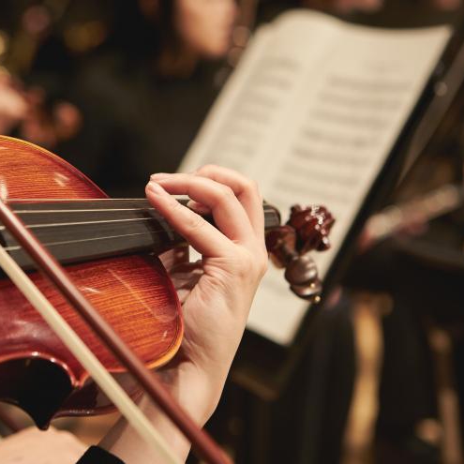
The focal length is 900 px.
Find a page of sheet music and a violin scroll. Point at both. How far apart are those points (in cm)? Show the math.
Page of sheet music: pixel (315, 127), depth ≈ 68.2 cm
Violin scroll: pixel (298, 246), depth ≈ 50.9 cm
Offset across the image ≈ 9.2 cm
Depth offset = 68.2 - 50.9 = 17.3 cm
Straight-line distance = √(offset across the image² + depth offset²) = √(9.2² + 17.3²) = 19.6 cm
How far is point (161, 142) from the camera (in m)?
0.916
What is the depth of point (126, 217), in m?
0.449
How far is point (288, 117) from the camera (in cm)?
69.9
